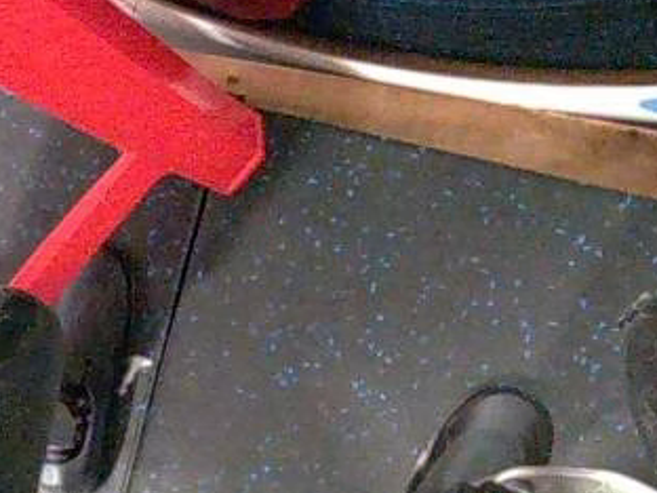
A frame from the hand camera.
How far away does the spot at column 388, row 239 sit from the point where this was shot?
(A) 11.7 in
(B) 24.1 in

B

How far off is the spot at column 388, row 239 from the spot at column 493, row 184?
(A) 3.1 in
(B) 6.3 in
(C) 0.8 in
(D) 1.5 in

A

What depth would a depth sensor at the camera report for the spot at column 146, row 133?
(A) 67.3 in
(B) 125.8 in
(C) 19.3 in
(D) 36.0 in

C

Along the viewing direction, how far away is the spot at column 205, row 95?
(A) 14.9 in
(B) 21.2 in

B

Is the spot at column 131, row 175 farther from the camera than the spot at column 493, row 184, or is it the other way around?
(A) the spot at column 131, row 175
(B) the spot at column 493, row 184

B

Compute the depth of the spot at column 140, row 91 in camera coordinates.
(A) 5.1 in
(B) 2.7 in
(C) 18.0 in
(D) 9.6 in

C

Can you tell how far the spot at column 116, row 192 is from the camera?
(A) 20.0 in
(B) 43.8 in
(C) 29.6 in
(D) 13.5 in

A

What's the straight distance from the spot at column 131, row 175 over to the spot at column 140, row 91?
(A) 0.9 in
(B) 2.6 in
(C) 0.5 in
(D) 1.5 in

B

